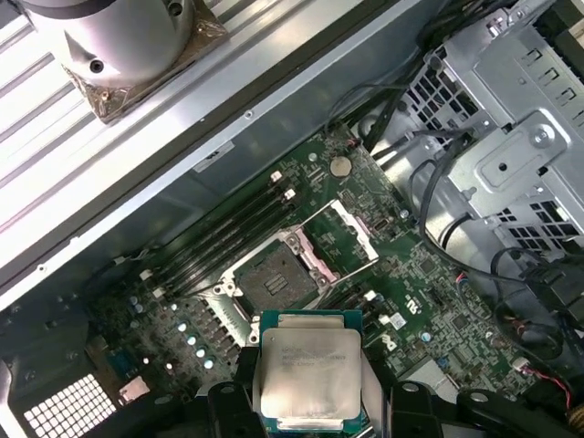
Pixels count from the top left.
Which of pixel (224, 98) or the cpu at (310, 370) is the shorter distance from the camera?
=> the cpu at (310, 370)
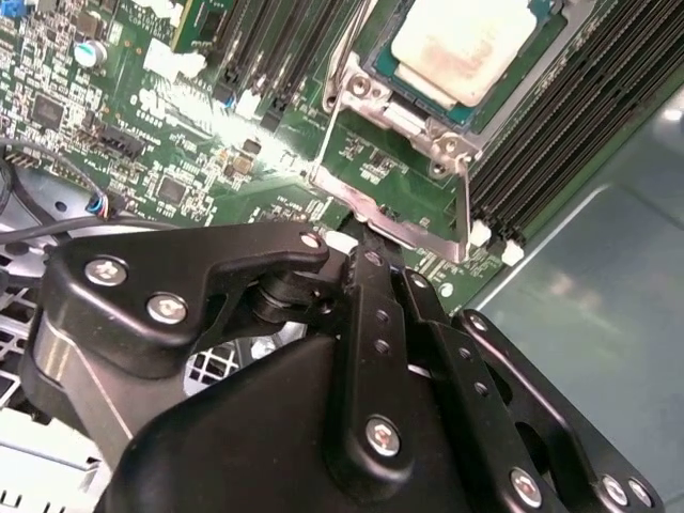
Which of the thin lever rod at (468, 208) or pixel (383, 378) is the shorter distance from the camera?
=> pixel (383, 378)
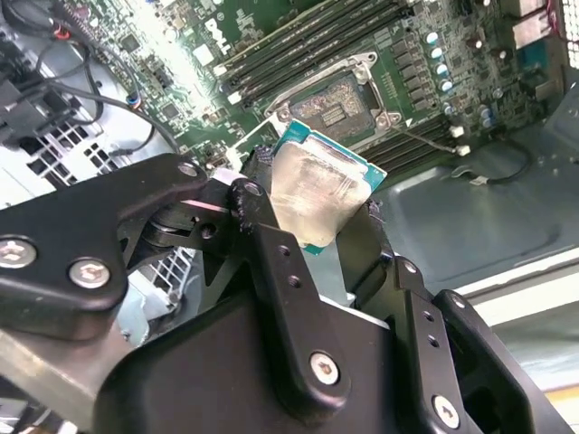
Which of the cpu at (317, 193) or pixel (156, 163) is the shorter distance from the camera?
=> pixel (156, 163)
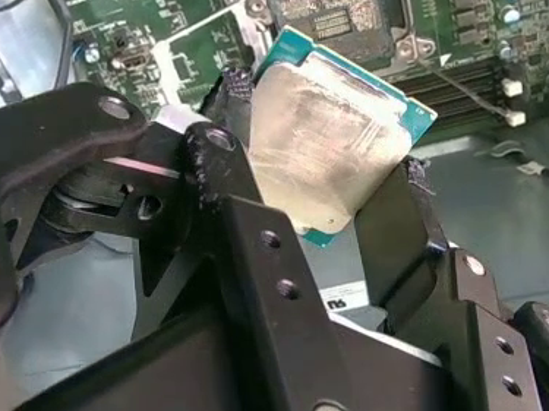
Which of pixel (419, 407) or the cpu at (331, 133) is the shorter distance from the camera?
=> pixel (419, 407)
